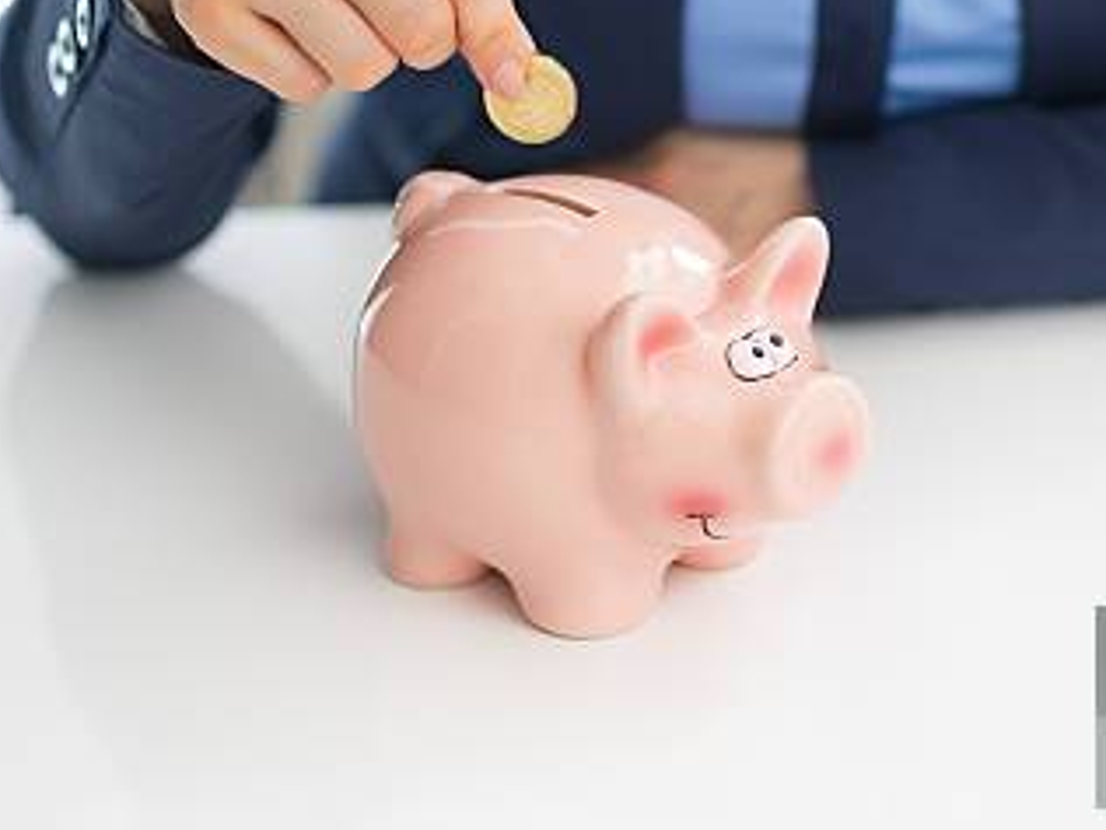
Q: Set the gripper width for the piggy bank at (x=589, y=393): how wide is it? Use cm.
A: Roughly 11.0 cm.
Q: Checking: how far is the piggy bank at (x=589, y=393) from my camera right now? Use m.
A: Roughly 0.989 m.
